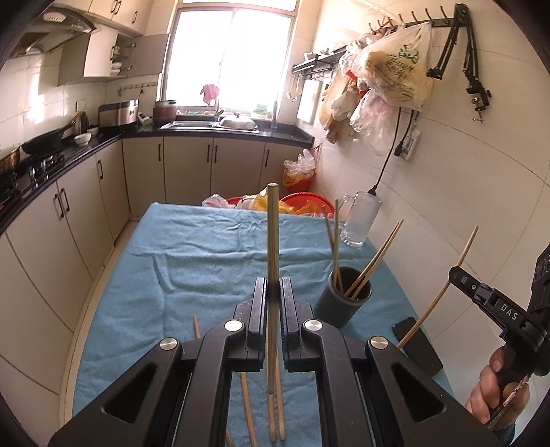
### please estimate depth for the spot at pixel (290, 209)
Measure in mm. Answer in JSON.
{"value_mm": 1033}

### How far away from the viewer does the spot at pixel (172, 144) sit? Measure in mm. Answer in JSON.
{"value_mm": 1283}

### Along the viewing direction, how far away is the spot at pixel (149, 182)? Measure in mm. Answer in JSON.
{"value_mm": 1403}

